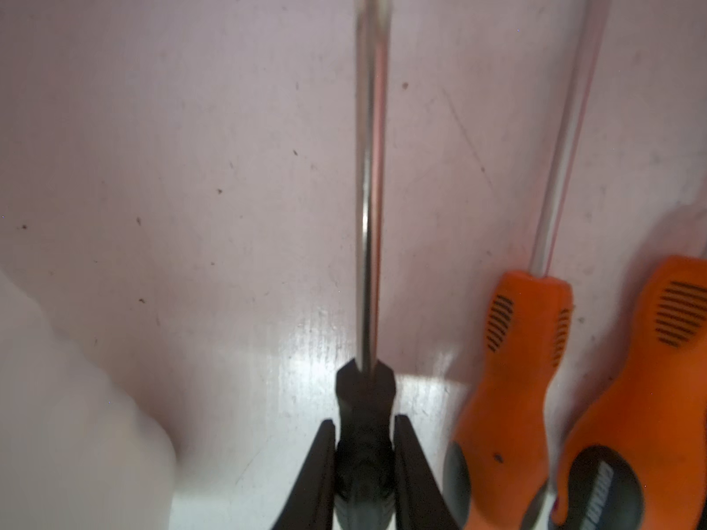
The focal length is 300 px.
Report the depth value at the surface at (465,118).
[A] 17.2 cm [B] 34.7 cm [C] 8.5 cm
[C] 8.5 cm
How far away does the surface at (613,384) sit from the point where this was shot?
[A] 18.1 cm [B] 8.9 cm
[B] 8.9 cm
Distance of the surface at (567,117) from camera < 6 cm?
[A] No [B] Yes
[A] No
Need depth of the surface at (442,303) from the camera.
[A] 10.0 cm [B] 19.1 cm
[A] 10.0 cm
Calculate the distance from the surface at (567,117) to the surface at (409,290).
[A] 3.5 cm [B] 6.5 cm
[B] 6.5 cm
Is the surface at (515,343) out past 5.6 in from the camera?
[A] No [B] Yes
[A] No
